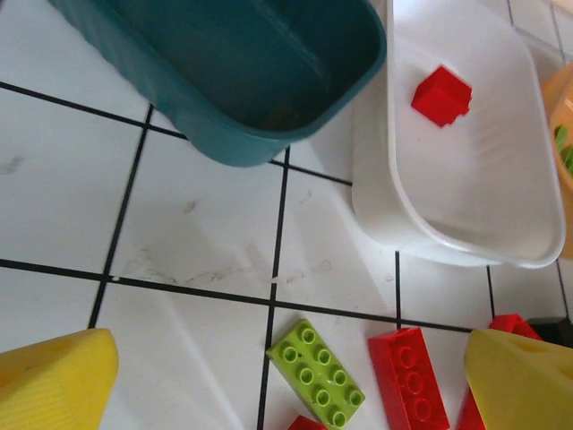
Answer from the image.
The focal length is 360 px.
Query: To have a horizontal scan of the image reach the lime green brick at <315, 374> only after the long red brick at <407, 376>, should it begin at the left or right edge?
Result: right
Query: If someone meant to list the lime green brick at <315, 374> and the long red brick at <407, 376> from right to left but mistakenly went left to right, which would they name first, the lime green brick at <315, 374> or the long red brick at <407, 376>?
Result: the lime green brick
